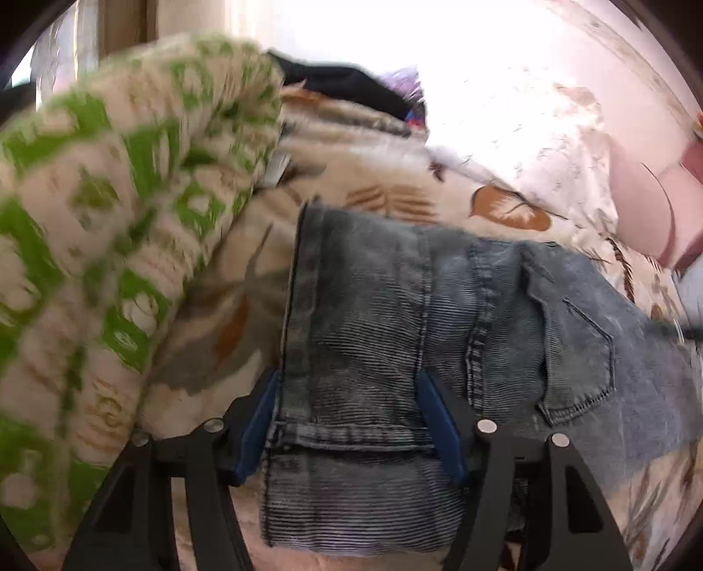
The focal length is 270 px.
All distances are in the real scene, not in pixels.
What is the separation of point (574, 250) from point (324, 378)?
0.365 m

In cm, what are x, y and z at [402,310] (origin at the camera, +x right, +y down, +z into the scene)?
(2.5, 0.4, 11.8)

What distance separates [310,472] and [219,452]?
35 mm

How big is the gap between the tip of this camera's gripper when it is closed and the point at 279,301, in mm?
63

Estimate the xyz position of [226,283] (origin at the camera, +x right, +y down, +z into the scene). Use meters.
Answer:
(-0.080, -0.012, 0.167)

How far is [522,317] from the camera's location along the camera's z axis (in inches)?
5.25

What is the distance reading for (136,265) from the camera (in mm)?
108

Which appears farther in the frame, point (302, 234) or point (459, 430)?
point (302, 234)

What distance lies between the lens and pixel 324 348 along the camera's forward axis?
0.106 meters

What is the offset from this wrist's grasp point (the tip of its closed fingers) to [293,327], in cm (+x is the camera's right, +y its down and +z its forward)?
(-2.2, -2.4, -1.9)

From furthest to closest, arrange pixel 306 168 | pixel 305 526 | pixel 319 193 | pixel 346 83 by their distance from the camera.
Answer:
1. pixel 346 83
2. pixel 306 168
3. pixel 319 193
4. pixel 305 526

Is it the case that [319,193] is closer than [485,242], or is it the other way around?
[485,242]

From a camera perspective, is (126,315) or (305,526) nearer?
(305,526)

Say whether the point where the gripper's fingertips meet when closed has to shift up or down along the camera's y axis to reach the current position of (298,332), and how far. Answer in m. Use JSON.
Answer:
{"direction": "up", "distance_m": 0.022}

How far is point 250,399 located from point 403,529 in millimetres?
72

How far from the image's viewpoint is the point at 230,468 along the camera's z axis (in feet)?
0.190

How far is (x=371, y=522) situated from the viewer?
0.070m

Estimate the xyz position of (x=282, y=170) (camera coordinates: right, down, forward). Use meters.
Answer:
(-0.071, -0.146, 0.269)

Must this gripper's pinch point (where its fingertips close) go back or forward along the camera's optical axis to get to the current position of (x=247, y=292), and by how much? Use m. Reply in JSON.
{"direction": "forward", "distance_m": 0.033}

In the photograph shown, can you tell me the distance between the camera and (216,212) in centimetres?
16.9

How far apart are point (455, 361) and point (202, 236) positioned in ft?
0.543

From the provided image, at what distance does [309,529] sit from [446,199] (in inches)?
12.29

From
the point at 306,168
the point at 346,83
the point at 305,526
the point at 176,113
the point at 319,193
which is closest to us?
the point at 305,526

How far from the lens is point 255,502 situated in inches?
3.61

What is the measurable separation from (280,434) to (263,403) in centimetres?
1.4

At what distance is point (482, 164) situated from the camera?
0.981ft

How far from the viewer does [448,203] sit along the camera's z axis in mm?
269
